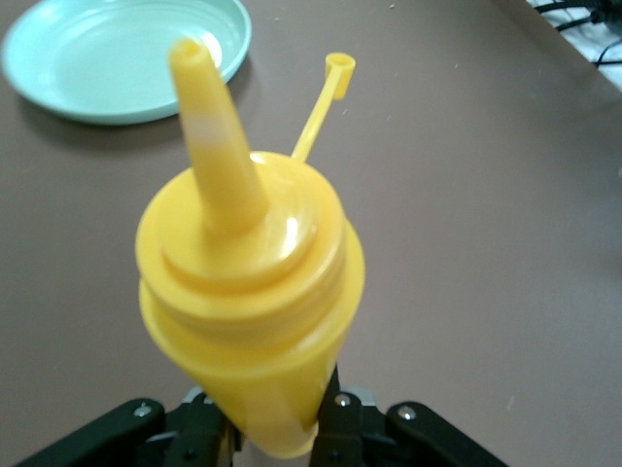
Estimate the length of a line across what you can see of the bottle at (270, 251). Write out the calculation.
Physical size ≈ 4.5 cm
Opposite edges: (136, 239), (362, 260)
Size in the image = √((362 - 136)² + (260 - 239)²) = 227 px
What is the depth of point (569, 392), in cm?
21.1
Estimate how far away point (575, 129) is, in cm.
31.4
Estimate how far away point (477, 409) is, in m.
0.205
